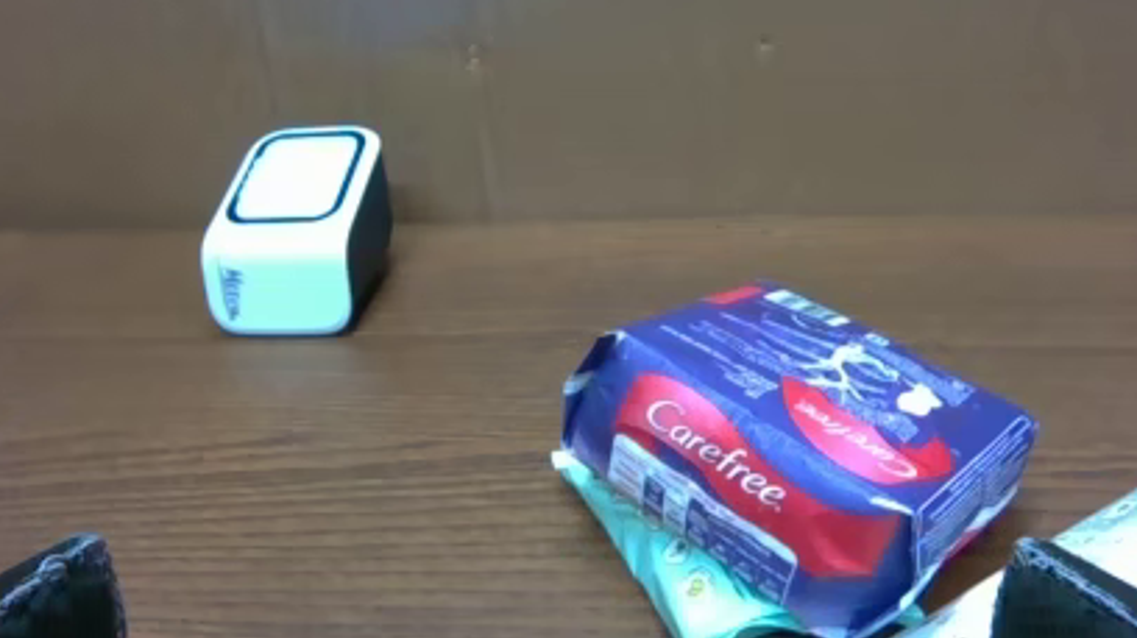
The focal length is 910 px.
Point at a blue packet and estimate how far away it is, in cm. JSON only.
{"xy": [801, 452], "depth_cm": 27.0}
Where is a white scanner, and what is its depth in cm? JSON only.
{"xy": [296, 235], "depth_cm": 51.3}
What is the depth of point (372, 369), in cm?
49.0
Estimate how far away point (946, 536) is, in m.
0.268
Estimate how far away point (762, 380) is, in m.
0.301
